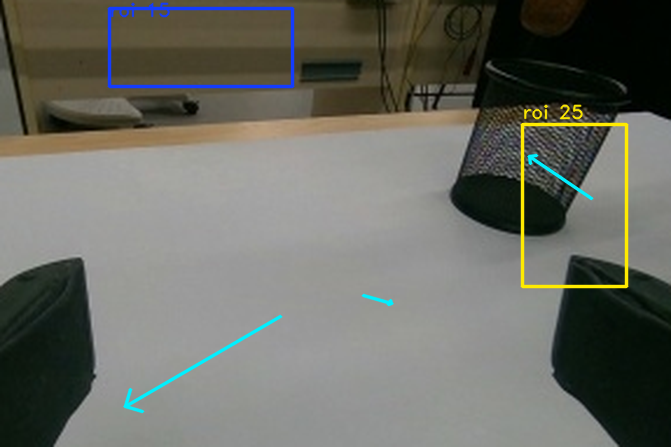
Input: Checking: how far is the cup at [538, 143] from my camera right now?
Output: 32.2cm
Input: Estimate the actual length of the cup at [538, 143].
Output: 12.3cm
